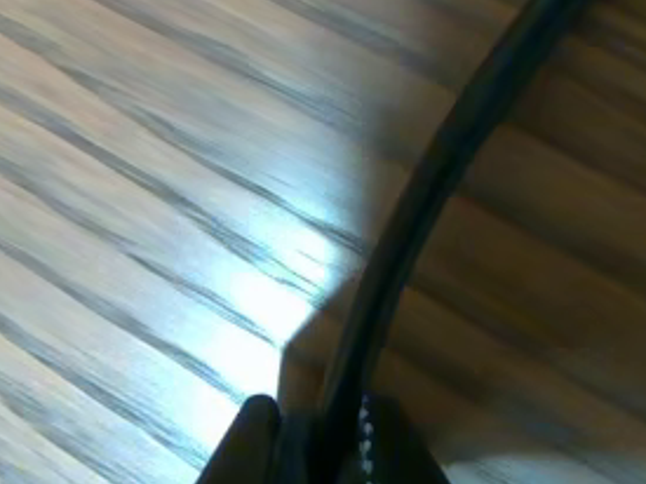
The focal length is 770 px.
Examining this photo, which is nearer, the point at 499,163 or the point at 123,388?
the point at 499,163

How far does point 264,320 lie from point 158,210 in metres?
0.020

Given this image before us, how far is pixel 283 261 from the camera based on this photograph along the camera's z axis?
96 millimetres

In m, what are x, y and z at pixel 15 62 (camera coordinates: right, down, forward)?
(-0.040, -0.024, 0.098)

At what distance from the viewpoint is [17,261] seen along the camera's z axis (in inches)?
4.26

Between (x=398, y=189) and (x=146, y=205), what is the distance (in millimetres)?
33

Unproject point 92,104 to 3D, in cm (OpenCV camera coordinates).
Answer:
(-3.0, -1.8, 9.7)

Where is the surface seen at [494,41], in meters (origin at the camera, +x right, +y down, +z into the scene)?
(0.018, -0.022, 0.080)

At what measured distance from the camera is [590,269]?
8.5 centimetres

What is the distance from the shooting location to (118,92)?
95mm

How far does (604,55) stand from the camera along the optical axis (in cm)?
7.8

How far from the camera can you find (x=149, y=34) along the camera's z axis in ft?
0.300

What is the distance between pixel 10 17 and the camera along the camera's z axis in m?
0.096

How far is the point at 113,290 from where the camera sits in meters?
0.105

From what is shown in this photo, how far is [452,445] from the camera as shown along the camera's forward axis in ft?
0.320

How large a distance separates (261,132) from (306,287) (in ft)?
0.066

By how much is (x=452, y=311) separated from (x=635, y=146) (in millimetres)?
28

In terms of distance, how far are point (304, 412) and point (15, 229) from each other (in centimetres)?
4.7
